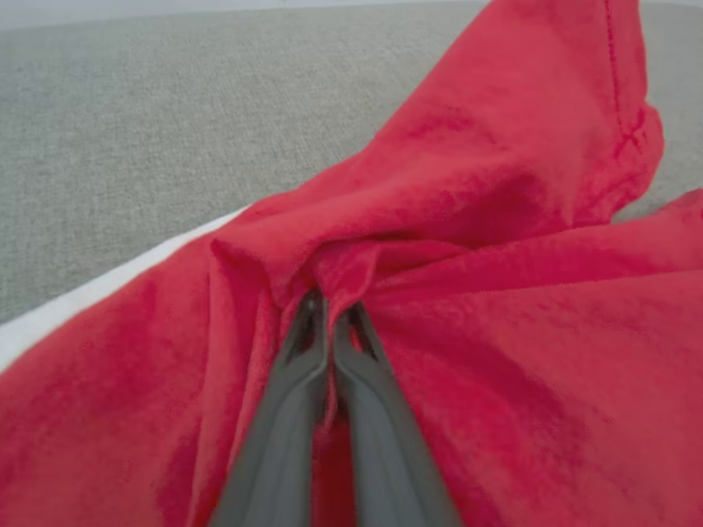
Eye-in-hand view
Point x=63, y=226 is how far from the camera in meters? Return JSON. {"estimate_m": 0.119}
Find the depth of point x=637, y=172. [meters] Return JSON. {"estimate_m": 0.140}
closest to cam between point x=180, y=180 and point x=86, y=48? Return JSON. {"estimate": "point x=180, y=180"}
